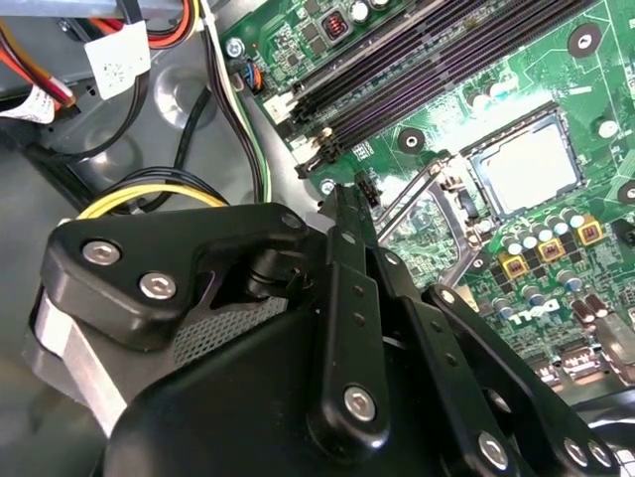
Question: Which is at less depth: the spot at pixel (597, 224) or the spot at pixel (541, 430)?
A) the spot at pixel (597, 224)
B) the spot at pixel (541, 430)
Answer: B) the spot at pixel (541, 430)

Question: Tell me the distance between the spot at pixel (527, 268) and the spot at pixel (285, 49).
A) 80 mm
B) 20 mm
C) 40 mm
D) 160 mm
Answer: D) 160 mm

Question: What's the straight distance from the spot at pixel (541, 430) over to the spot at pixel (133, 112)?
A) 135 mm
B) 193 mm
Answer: A) 135 mm

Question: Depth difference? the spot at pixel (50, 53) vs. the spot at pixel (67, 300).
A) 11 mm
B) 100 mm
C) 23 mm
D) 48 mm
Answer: B) 100 mm

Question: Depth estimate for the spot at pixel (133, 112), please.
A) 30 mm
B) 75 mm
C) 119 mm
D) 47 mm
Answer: C) 119 mm

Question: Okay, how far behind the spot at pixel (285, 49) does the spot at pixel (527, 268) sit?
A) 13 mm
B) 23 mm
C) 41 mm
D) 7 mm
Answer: C) 41 mm

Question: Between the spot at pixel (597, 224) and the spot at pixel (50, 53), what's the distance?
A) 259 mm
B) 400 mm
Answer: A) 259 mm

